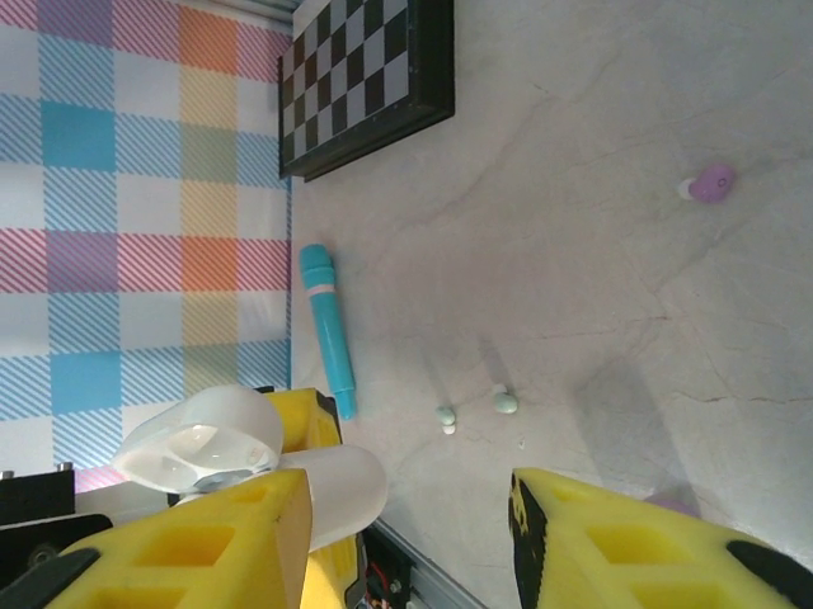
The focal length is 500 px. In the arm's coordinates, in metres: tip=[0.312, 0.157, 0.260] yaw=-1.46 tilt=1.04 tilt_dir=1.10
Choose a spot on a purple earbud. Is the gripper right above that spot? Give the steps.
Purple earbud: pixel (713, 184)
Spot straight below the gripper: right of the image
Gap right in the image: about -0.046 m
Gap up in the image: about 0.105 m
Image right, in the arm's axes = (cos(yaw), sin(yaw)) = (cos(-1.46), sin(-1.46)) = (0.111, -0.994)
Image up, in the arm's axes = (-sin(yaw), cos(yaw)) = (0.994, 0.111)
Move = gap right * image right + gap up * image up = -0.046 * (0.111, -0.994) + 0.105 * (0.994, 0.111) = (0.099, 0.057) m
Goal = tip + move = (0.312, 0.157) + (0.099, 0.057) = (0.411, 0.214) m
Length of the move = sqrt(0.099^2 + 0.057^2) = 0.114 m
Lined up (within 0.02 m)? 0.114 >= 0.02, so no
